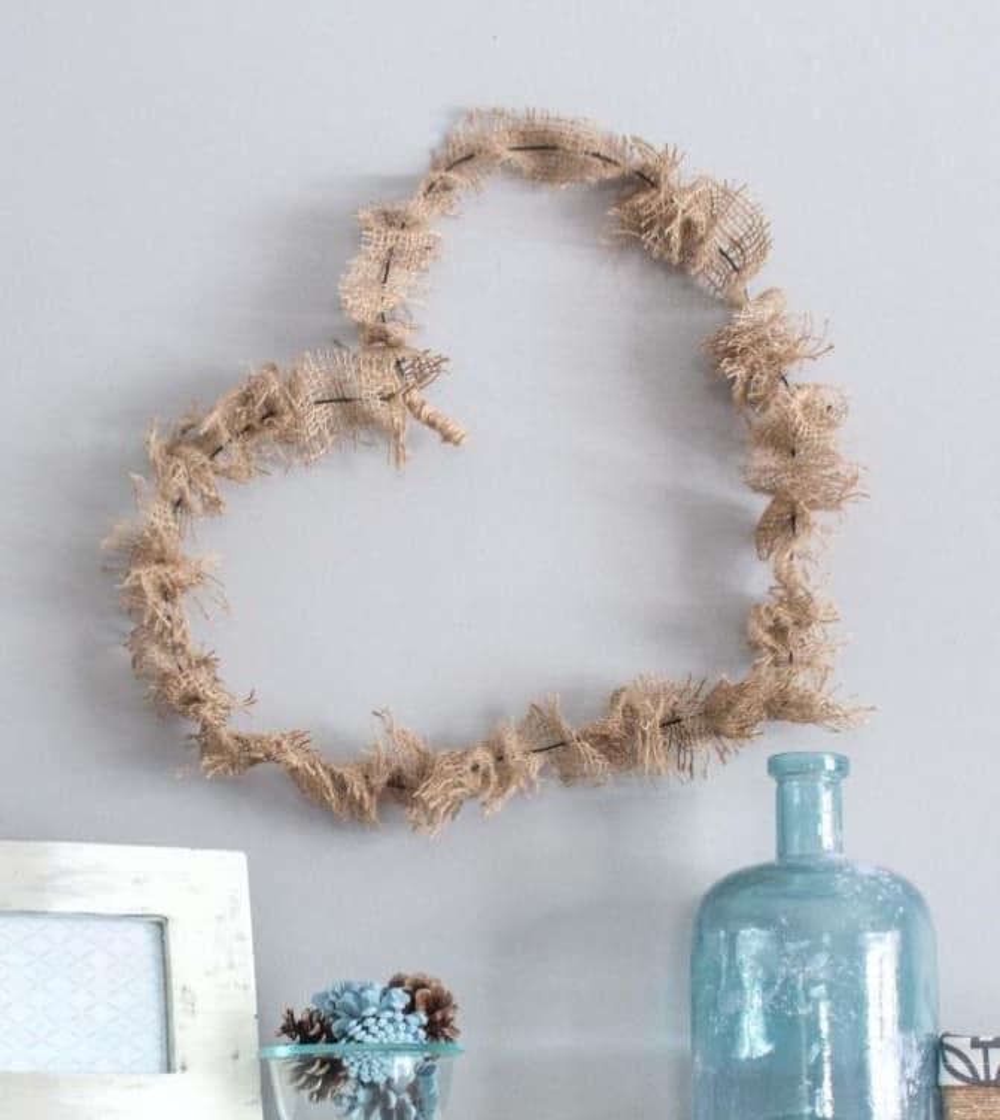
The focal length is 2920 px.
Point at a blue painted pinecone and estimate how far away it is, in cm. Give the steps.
Location: (371, 1014)
Edges: (313, 999), (425, 1028)
Apparent span = sqrt((425 - 313)^2 + (1028 - 999)^2) = 116 px
Physical span ≈ 6.6 cm
Depth = focal length * physical span / apparent span = 2920 * 6.6 / 116 = 166.1 cm
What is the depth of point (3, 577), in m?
1.85
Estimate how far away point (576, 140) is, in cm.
188.5
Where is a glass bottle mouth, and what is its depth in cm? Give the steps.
Location: (808, 765)
Edges: (768, 765), (850, 765)
Apparent span = 850 - 768 = 82 px
Physical span ≈ 4.8 cm
Depth = focal length * physical span / apparent span = 2920 * 4.8 / 82 = 170.9 cm
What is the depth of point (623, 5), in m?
1.93
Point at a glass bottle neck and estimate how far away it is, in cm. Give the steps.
Location: (809, 818)
Edges: (809, 774), (809, 859)
Apparent span = 859 - 774 = 85 px
Physical span ≈ 5.0 cm
Depth = focal length * physical span / apparent span = 2920 * 5.0 / 85 = 171.8 cm
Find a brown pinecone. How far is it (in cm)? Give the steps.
Location: (313, 1067)
Edges: (289, 1007), (327, 1099)
Apparent span = sqrt((327 - 289)^2 + (1099 - 1007)^2) = 100 px
Physical span ≈ 5.7 cm
Depth = focal length * physical span / apparent span = 2920 * 5.7 / 100 = 166.4 cm
